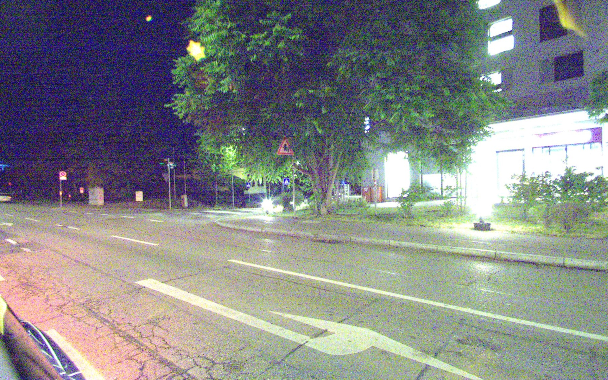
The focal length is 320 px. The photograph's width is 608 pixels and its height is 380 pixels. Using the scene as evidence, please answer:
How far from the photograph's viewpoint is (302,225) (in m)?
10.6

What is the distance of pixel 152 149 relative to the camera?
30.8 meters

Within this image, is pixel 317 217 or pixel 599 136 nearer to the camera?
pixel 317 217

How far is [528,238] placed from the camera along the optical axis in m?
7.25

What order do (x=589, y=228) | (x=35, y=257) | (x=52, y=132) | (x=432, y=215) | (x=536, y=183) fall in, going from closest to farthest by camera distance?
(x=35, y=257) → (x=589, y=228) → (x=536, y=183) → (x=432, y=215) → (x=52, y=132)

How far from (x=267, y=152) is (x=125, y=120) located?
26298 millimetres

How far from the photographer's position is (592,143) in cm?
1574

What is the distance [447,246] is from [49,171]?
4203 cm

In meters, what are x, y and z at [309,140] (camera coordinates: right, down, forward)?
(0.36, -1.60, 10.75)

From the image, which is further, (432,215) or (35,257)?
(432,215)

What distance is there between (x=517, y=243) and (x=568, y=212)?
6.96 feet

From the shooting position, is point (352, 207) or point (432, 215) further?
point (352, 207)

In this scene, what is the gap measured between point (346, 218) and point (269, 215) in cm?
408

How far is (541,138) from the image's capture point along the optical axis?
17.1 meters

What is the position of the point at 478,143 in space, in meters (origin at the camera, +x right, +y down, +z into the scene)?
(6.71, -1.65, 11.79)

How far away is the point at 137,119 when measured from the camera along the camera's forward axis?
29.3m

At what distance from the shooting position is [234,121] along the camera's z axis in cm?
1214

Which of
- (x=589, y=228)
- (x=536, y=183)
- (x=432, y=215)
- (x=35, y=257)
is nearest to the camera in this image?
(x=35, y=257)

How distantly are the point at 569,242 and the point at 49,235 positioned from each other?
14740 millimetres

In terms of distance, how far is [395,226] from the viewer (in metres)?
9.52

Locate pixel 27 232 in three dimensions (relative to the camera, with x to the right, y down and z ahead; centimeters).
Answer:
(-1006, 156, 1171)

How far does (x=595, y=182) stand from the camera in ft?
28.5

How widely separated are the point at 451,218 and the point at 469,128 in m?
3.20
